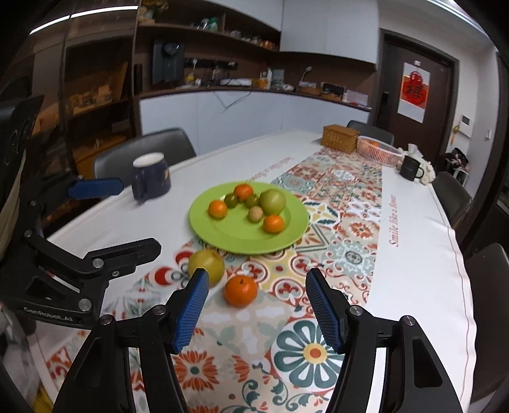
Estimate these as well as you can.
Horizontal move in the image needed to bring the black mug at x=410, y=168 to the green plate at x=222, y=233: left.
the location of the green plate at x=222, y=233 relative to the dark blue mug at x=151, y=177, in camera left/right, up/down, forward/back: 17.4 cm to the right, 11.5 cm down and 5.6 cm back
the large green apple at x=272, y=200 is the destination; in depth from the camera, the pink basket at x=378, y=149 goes closer
